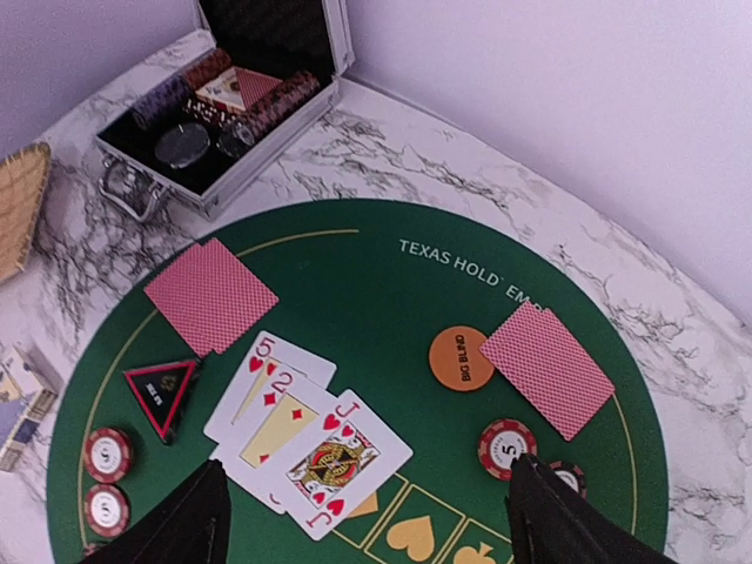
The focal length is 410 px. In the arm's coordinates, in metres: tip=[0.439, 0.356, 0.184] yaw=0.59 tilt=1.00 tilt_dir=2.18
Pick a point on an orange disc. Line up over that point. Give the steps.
Orange disc: at (461, 367)
Spot straight below the gripper: (374, 495)
Offset right in the image ~ 0.063 m
Offset up in the image ~ 0.087 m
Image right, in the arm's axes = (cos(yaw), sin(yaw)) = (cos(0.59), sin(0.59)) = (0.831, 0.556)
Image up, in the arm's axes = (-sin(yaw), cos(yaw)) = (-0.556, 0.831)
Move = offset right * image right + offset up * image up = 0.063 * (0.831, 0.556) + 0.087 * (-0.556, 0.831) = (0.004, 0.107) m
Goal = tip + move = (0.439, 0.356) + (0.004, 0.107) = (0.443, 0.463) m
Distance to move = sqrt(0.004**2 + 0.107**2) = 0.107 m
Lined up before moving (within 0.02 m)? 0.107 >= 0.02, so no
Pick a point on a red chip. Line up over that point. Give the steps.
Red chip: at (108, 451)
Spot straight below the gripper: (374, 495)
Offset right in the image ~ -0.186 m
Offset up in the image ~ 0.011 m
Image right, in the arm's axes = (cos(yaw), sin(yaw)) = (cos(0.59), sin(0.59)) = (0.831, 0.556)
Image up, in the arm's axes = (-sin(yaw), cos(yaw)) = (-0.556, 0.831)
Move = offset right * image right + offset up * image up = -0.186 * (0.831, 0.556) + 0.011 * (-0.556, 0.831) = (-0.161, -0.094) m
Goal = tip + move = (0.439, 0.356) + (-0.161, -0.094) = (0.278, 0.262) m
Distance to move = sqrt((-0.161)**2 + (-0.094)**2) = 0.186 m
Lined up before moving (within 0.02 m)? 0.186 >= 0.02, so no
